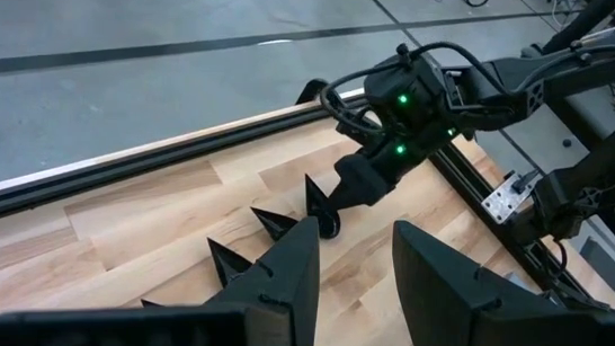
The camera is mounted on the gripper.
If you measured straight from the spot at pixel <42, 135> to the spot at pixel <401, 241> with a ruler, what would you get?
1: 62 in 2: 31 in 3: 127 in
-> 1
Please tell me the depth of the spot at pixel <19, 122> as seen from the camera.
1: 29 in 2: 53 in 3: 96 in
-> 2
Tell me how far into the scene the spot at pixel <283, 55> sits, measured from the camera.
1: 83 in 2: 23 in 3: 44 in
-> 1
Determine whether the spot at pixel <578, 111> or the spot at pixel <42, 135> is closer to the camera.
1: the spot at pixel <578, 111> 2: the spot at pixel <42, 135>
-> 1
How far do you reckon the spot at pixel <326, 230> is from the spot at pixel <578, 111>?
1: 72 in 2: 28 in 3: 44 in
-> 2
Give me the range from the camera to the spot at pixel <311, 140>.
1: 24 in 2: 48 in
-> 1
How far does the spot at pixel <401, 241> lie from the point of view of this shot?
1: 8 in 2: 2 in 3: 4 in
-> 3
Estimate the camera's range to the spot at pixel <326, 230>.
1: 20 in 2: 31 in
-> 1
